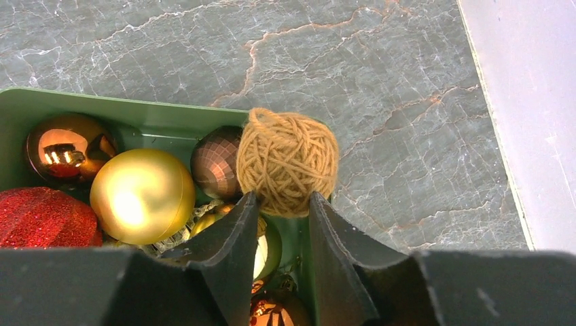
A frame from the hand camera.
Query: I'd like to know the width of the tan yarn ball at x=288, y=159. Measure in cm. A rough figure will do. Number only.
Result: 5
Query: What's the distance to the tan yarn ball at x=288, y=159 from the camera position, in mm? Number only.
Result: 138
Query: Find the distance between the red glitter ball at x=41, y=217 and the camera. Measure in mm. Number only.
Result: 131
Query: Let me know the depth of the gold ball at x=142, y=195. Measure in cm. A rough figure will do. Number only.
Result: 16
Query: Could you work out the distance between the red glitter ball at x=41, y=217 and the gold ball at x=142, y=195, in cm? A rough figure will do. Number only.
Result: 4
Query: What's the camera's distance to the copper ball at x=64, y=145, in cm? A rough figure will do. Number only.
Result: 16
